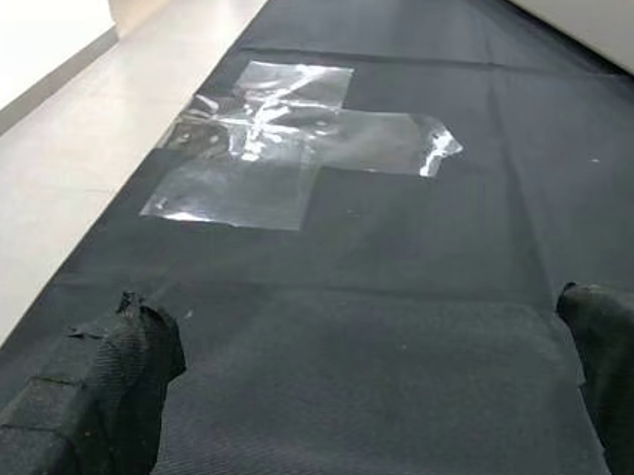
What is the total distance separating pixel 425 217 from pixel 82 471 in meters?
0.168

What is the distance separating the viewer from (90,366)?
7.4 cm

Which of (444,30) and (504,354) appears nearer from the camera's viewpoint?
(504,354)

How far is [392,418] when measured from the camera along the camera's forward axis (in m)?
0.149

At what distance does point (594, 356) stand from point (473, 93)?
240mm

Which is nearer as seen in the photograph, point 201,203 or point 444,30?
point 201,203

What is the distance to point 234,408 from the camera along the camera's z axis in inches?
5.92

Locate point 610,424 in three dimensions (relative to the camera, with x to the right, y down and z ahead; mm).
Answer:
(42, 27, 87)

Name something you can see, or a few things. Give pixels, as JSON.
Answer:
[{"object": "crumpled clear plastic bag", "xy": [295, 147]}]

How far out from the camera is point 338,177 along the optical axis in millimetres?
241

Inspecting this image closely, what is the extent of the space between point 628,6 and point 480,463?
29.5 cm

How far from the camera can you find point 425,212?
0.221 meters

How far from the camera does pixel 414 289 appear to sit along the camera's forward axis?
18.7cm

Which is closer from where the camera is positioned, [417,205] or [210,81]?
[417,205]

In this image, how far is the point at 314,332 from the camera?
0.562 ft

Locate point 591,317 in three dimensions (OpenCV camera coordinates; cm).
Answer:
(4.3, 1.2, 9.4)

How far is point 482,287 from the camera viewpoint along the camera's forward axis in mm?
188

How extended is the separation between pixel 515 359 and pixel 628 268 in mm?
61
